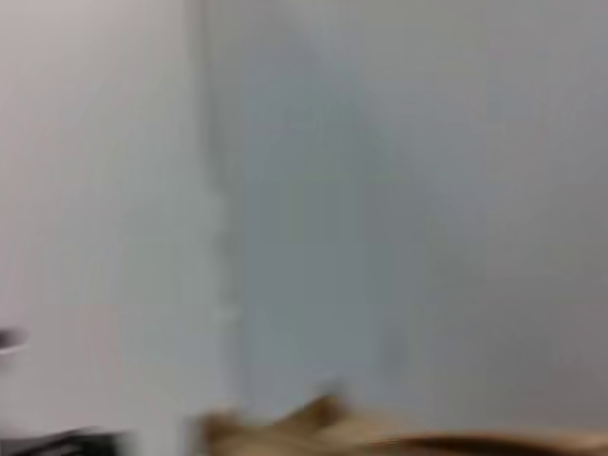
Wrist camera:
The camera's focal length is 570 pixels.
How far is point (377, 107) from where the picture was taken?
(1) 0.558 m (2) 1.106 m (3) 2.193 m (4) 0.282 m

1

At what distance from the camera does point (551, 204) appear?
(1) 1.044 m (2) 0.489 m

2

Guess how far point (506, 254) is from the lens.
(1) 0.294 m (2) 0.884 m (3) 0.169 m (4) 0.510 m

4

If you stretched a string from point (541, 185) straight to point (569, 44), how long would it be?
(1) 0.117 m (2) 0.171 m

1

